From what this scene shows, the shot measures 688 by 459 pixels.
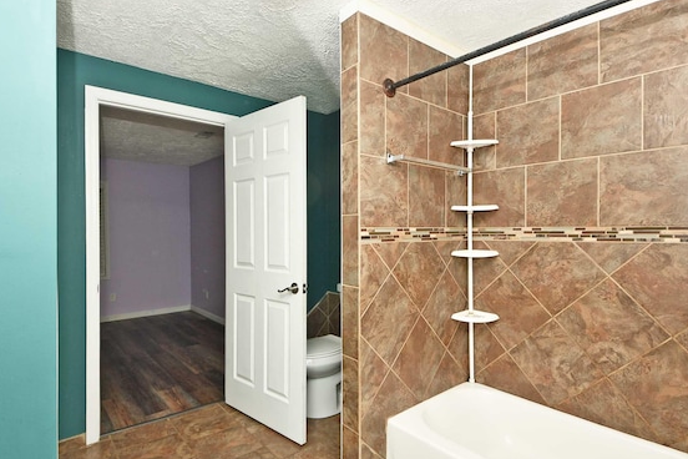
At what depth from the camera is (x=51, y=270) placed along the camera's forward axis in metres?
1.21

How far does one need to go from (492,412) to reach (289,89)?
2.54m

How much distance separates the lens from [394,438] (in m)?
1.73

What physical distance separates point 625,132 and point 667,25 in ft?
1.46

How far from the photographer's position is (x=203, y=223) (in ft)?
18.4

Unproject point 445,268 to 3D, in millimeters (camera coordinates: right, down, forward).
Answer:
(584, 226, 2101)

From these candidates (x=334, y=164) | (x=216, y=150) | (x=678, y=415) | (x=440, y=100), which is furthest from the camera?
(x=216, y=150)

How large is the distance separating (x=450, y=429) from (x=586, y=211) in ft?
4.22

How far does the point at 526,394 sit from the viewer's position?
1.96 m

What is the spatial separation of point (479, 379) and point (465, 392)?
190mm

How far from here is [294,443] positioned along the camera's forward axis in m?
2.16

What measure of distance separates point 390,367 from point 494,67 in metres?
1.76

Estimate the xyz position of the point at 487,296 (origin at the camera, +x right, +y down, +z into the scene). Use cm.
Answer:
(84, 39, 214)

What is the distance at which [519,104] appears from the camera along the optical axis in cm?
201

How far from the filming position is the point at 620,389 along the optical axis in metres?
1.63

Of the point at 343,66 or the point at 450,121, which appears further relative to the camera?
the point at 450,121

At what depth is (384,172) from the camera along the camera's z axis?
1815 millimetres

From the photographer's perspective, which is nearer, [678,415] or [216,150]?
[678,415]

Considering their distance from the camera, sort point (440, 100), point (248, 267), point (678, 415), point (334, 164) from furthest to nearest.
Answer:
point (334, 164) → point (248, 267) → point (440, 100) → point (678, 415)

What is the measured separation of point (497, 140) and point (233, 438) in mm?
2364

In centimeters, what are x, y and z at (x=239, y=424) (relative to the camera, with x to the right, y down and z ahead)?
(-68, 128, 239)

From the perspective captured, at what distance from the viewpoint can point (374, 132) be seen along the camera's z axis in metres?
1.78

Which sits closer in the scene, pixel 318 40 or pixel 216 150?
pixel 318 40
